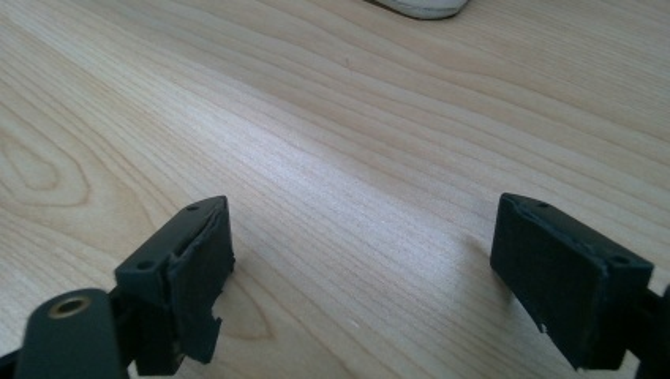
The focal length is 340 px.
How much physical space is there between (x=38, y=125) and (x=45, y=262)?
0.191 ft

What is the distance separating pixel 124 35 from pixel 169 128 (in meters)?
0.064

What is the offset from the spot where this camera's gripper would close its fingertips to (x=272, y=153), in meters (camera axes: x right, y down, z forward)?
(-0.031, -0.019, 0.011)

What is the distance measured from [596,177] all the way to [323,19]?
12.9 cm

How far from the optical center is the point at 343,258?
10.5 centimetres

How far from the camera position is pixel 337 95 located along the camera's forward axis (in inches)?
5.39

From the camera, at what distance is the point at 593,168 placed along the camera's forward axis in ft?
0.392

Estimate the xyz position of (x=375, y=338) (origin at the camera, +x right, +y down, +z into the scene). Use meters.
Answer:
(0.011, 0.041, 0.094)

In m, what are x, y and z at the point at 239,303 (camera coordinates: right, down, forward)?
(-0.027, 0.033, 0.099)

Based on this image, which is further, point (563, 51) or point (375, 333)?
point (563, 51)

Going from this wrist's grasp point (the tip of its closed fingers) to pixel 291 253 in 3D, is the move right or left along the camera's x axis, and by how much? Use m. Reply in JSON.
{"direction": "left", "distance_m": 0.022}

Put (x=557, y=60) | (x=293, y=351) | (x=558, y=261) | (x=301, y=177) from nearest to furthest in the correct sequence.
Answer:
1. (x=558, y=261)
2. (x=293, y=351)
3. (x=301, y=177)
4. (x=557, y=60)

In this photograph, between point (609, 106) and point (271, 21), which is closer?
point (609, 106)

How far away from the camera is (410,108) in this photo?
0.134 metres

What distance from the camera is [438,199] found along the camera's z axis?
0.114m

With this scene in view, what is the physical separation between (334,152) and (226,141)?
0.040 metres

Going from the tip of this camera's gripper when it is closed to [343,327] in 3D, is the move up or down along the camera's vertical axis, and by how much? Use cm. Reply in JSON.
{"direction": "down", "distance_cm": 3.2}

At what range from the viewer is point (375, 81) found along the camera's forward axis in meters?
0.141

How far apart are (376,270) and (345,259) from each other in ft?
0.033

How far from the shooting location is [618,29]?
156 millimetres

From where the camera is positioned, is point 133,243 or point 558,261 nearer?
point 558,261

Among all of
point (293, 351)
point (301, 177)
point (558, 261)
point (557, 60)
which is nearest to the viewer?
point (558, 261)

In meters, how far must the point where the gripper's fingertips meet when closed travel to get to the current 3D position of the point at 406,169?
0.023

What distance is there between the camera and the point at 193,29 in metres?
0.157

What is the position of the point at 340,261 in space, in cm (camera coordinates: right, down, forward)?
(0.2, 2.2, 10.5)

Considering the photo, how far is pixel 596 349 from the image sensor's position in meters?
0.061
